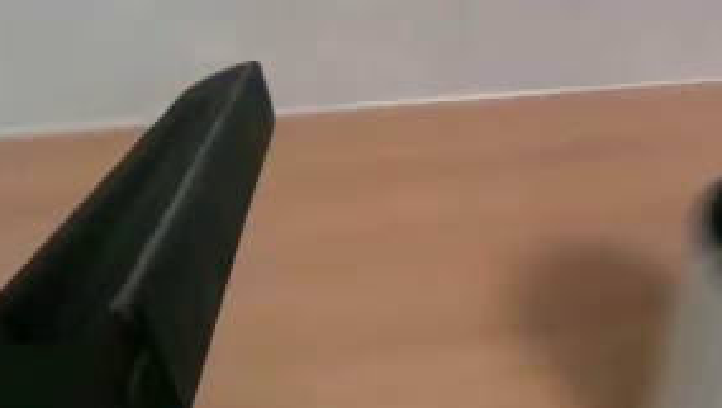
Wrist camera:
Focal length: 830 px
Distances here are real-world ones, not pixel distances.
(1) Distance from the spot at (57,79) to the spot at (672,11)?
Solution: Around 667 millimetres
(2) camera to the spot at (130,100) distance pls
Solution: Around 909 millimetres
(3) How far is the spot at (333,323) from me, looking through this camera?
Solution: Around 654 millimetres
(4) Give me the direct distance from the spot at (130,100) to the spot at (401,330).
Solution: Around 430 millimetres
